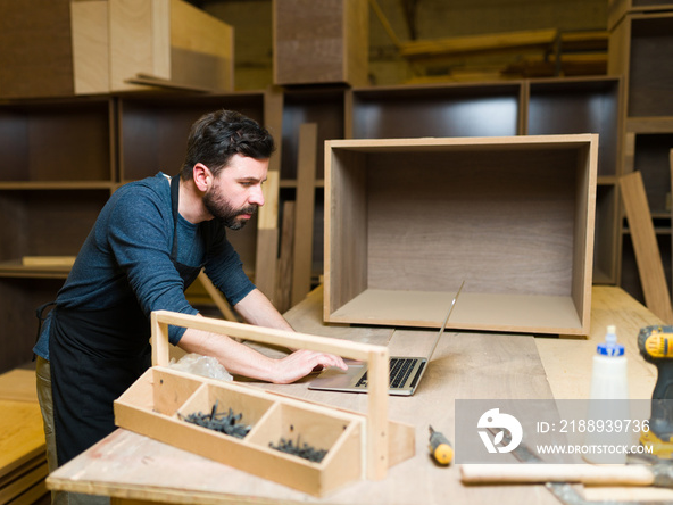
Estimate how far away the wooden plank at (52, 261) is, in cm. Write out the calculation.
Edges: (21, 261), (74, 261)
Real size parallel to the image plane ≈ 33.1 cm
Size in the image = 74 − 21 = 53 px
Focal length ≈ 650 px
Distance = focal length × real size / size in the image = 650 × 33.1 / 53 = 405.9 cm
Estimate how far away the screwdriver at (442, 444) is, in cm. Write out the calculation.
Edges: (432, 425), (440, 465)
Real size parallel to the image plane ≈ 5.9 cm
Size in the image = √((440 − 432)² + (465 − 425)²) = 41 px
Distance = focal length × real size / size in the image = 650 × 5.9 / 41 = 93.5 cm
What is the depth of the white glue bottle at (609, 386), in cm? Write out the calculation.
Edges: (613, 325), (603, 463)
Real size parallel to the image plane ≈ 20.4 cm
Size in the image = √((613 − 603)² + (463 − 325)²) = 138 px
Distance = focal length × real size / size in the image = 650 × 20.4 / 138 = 96.1 cm
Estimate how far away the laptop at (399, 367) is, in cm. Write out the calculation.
Edges: (307, 387), (462, 287)
Real size parallel to the image plane ≈ 37.8 cm
Size in the image = √((462 − 307)² + (387 − 287)²) = 184 px
Distance = focal length × real size / size in the image = 650 × 37.8 / 184 = 133.5 cm
